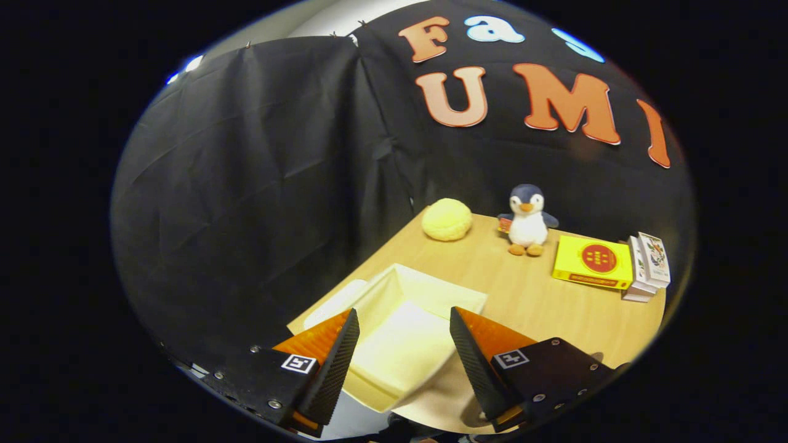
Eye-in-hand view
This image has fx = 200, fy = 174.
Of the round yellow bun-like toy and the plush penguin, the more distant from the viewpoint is the round yellow bun-like toy.
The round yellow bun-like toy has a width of 15.9 cm.
